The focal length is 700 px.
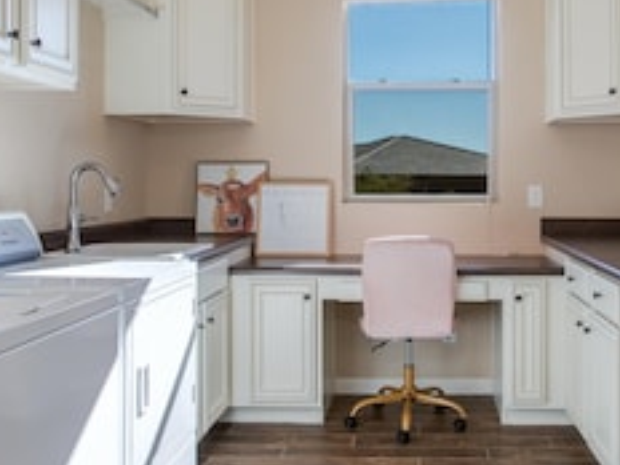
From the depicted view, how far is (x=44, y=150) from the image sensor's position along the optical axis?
2.91 meters

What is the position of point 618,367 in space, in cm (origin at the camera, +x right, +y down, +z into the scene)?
(110, 47, 241)

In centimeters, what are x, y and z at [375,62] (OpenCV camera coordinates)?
(39, -98, 386)

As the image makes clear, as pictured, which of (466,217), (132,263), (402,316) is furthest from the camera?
(466,217)

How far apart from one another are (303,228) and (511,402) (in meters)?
1.41

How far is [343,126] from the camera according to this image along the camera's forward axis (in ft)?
12.6

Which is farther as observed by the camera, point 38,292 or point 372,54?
point 372,54

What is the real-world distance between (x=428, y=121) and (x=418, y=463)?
1.83 m

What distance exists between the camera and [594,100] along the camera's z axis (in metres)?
3.25

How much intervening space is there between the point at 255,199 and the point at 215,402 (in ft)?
3.71

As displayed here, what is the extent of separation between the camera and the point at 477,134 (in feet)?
12.5

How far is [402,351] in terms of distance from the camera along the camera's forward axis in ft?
12.7

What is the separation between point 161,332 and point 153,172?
1.83 metres

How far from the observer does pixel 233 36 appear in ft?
11.8

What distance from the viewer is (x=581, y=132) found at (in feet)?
12.0

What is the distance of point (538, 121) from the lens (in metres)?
3.68

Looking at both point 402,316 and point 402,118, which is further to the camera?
point 402,118

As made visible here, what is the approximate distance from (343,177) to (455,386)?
1298 mm

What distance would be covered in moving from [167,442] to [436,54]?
8.20 feet

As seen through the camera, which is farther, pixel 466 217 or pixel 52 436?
pixel 466 217

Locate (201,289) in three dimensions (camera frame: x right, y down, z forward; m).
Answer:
(-0.43, 0.22, 3.04)

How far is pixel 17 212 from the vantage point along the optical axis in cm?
252

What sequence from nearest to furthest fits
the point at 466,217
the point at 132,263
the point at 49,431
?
1. the point at 49,431
2. the point at 132,263
3. the point at 466,217
